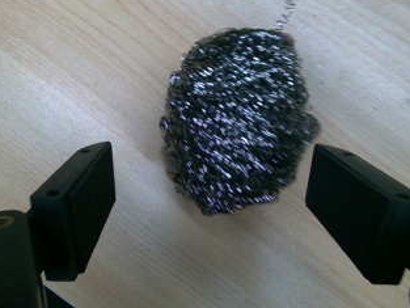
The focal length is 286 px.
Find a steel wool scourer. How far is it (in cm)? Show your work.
Pixel: (237, 117)
Opposite edges: (218, 32), (254, 204)
Span in pixels = √((254 - 218)² + (204 - 32)²) = 176 px
Actual span ≈ 5.8 cm
Distance = focal length × actual span / span in pixels = 286 × 5.8 / 176 = 9.4 cm
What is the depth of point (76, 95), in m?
0.139
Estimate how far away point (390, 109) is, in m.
0.126
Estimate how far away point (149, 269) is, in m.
0.146
